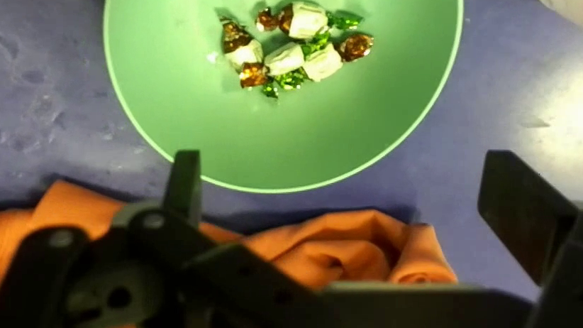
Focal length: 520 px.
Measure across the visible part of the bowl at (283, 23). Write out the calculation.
Physical size ≈ 17.0 cm
Opposite edges: (103, 23), (462, 23)
Size in the image = 462 - 103 = 359 px
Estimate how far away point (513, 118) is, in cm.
35.8
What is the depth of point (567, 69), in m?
0.345
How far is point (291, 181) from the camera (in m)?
0.284
